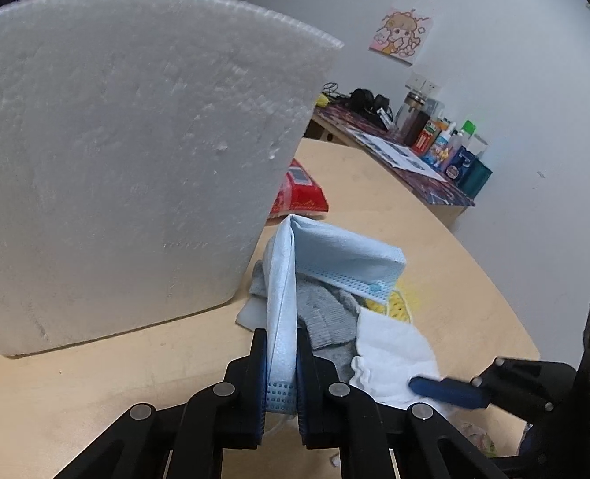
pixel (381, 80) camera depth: 116 cm
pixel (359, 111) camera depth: 108 cm
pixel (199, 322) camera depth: 15 cm
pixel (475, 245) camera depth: 93 cm
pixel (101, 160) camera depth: 6 cm
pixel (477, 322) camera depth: 28 cm
